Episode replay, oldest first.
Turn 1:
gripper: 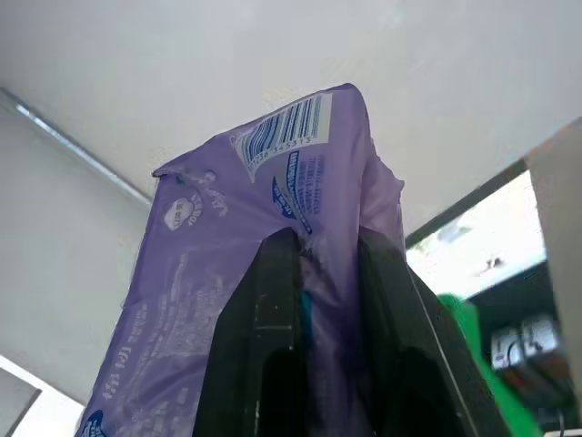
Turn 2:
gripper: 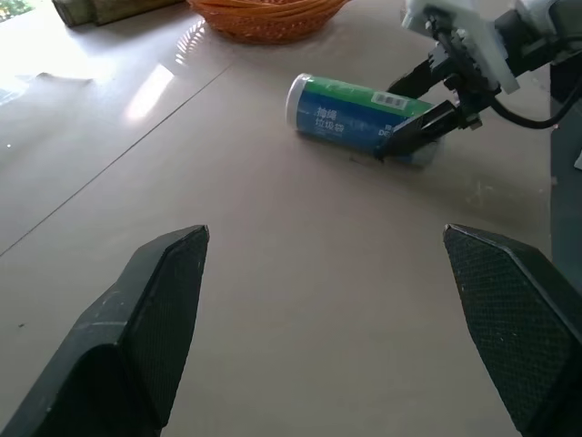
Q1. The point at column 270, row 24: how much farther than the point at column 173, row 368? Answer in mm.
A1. 381

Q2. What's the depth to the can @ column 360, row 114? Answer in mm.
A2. 319

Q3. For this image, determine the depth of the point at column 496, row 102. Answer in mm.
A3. 265

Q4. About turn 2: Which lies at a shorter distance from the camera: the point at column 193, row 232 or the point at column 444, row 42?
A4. point at column 193, row 232

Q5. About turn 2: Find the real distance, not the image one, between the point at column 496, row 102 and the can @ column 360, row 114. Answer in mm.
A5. 107

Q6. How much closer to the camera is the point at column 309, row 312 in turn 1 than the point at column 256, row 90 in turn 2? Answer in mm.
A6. 356

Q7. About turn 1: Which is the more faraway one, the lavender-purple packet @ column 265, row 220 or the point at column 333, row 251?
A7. lavender-purple packet @ column 265, row 220

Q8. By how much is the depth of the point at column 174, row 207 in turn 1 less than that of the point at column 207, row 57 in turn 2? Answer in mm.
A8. 330

